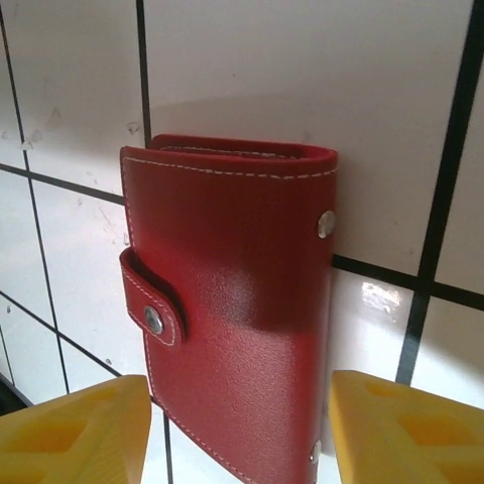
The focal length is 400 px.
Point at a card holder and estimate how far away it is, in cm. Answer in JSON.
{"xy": [230, 292], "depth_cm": 10.8}
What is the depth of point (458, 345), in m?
0.10
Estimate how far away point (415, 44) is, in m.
0.08
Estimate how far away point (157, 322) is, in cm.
12.9
